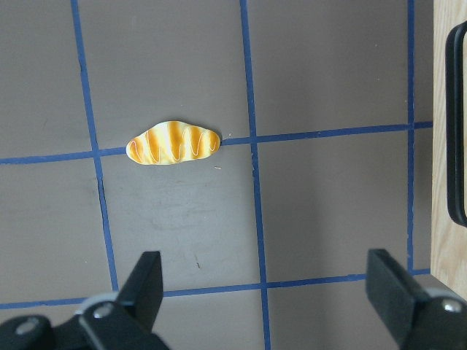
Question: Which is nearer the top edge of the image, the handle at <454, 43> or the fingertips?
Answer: the handle at <454, 43>

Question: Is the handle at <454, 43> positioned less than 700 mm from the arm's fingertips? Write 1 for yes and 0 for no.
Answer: 1

